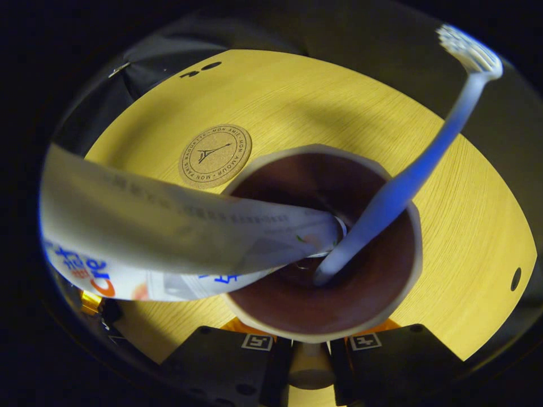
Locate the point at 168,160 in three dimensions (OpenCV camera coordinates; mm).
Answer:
(-142, -64, 211)

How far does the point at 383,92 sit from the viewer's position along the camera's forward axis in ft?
0.634

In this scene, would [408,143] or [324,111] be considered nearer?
[408,143]

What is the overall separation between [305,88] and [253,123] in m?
0.108

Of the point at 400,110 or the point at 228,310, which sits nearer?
the point at 228,310

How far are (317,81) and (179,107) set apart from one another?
0.245 m

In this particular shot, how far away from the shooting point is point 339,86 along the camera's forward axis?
0.209 metres

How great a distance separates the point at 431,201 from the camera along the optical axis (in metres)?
0.132

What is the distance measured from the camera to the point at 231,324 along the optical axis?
7.8cm

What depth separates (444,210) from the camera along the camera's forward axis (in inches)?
4.95

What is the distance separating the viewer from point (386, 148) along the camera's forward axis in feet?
0.533

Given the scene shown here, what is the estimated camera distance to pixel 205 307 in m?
0.143

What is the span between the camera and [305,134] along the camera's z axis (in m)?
0.185

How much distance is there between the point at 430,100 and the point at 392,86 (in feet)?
0.232

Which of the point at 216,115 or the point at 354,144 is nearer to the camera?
the point at 354,144

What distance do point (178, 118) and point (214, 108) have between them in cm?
7.0

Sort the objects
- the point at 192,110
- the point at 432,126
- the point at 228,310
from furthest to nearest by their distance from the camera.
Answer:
the point at 192,110 > the point at 432,126 > the point at 228,310

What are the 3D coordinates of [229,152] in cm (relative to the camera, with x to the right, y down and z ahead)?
(-4.9, -6.4, 19.3)

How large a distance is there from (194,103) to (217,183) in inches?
8.09

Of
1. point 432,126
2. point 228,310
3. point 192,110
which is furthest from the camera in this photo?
point 192,110

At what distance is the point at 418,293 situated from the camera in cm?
10.6

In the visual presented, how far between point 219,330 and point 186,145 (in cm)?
23.0

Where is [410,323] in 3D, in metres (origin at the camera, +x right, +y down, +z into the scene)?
(0.124, 0.132, 0.096)
